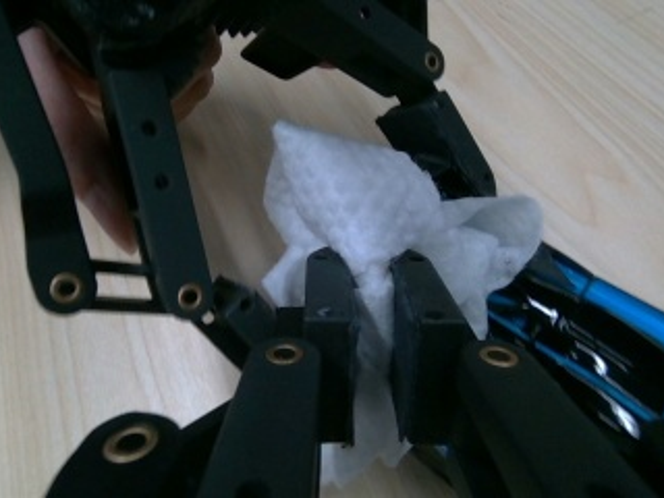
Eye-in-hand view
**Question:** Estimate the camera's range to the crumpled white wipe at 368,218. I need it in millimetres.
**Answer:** 79 millimetres

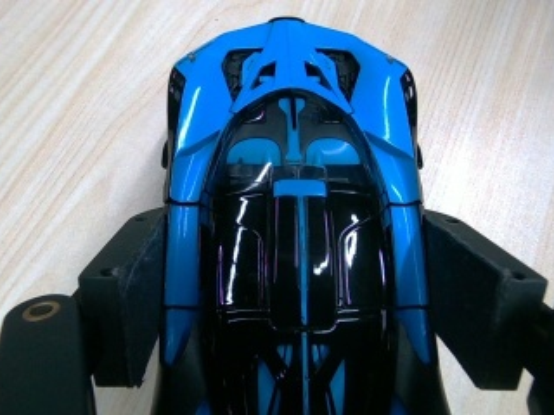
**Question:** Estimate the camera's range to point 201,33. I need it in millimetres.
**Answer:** 160 millimetres

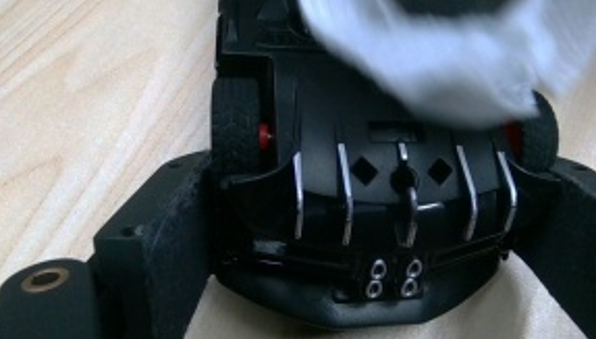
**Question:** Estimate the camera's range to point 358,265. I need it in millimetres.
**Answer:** 78 millimetres

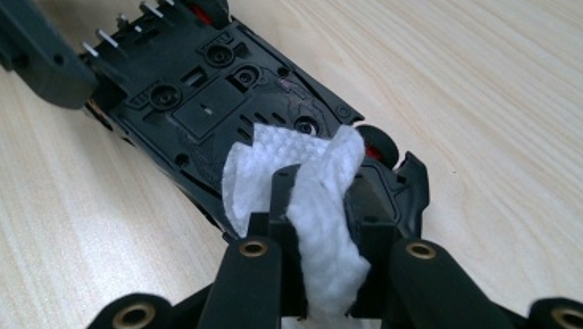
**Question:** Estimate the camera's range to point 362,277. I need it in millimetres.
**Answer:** 73 millimetres

